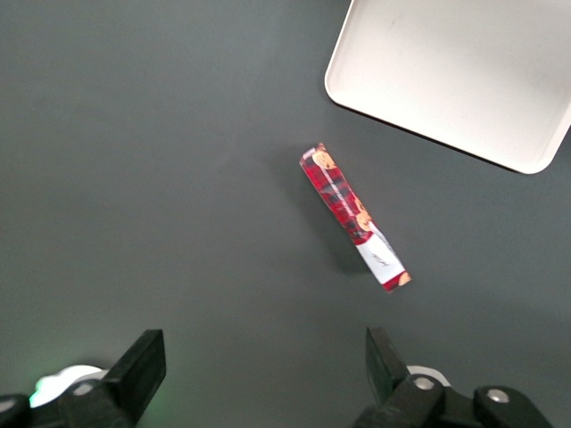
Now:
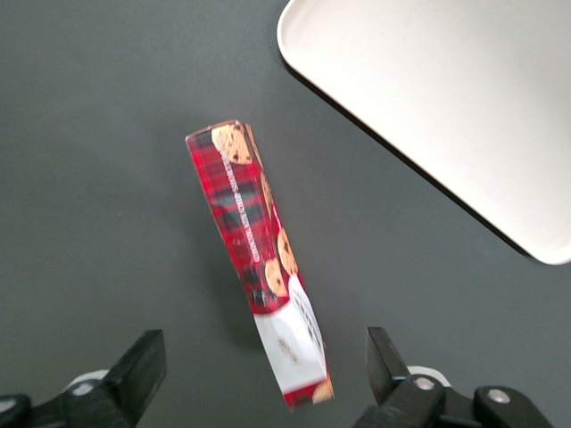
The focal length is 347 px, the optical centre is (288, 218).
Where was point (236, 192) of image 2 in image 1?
[332, 183]
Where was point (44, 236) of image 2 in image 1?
[224, 236]
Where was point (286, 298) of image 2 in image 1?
[371, 232]
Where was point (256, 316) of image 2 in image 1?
[357, 245]
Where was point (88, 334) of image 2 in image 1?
[260, 286]
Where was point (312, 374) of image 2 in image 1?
[396, 269]
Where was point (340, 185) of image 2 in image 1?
[383, 161]
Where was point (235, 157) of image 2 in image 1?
[327, 166]
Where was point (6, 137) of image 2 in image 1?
[194, 188]
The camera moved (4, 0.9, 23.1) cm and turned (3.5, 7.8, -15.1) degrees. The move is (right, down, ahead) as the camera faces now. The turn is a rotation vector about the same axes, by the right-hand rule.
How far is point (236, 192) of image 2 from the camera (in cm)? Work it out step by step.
Match in image 1: (332, 183)
Lens distortion: small
Without the rotation = (332, 183) rotated by (-3.5, -7.8, 15.1) degrees = (290, 211)
Disparity in x = 290 − 236 = 54 px
Pixels from centre = 290 − 288 = 2 px
Depth = (focal length × move right − pixels from centre × move ahead) ÷ disparity = (347 × 4 − 2 × 23.1) ÷ 54 = (1388 − 46.2) ÷ 54 = 1341.8 ÷ 54 = 24.8 cm
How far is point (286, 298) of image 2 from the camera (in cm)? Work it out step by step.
Match in image 1: (371, 232)
Lens distortion: small
Without the rotation = (371, 232) rotated by (-3.5, -7.8, 15.1) degrees = (314, 267)
Disparity in y = 267 − 298 = -31 px
Pixels from centre = 267 − 218 = 49 px
Depth = (focal length × move down − pixels from centre × move ahead) ÷ disparity = (347 × 0.9 − 49 × 23.1) ÷ (-31) = (312.3 − 1131.9) ÷ (-31) = -819.6 ÷ (-31) = 26.4 cm
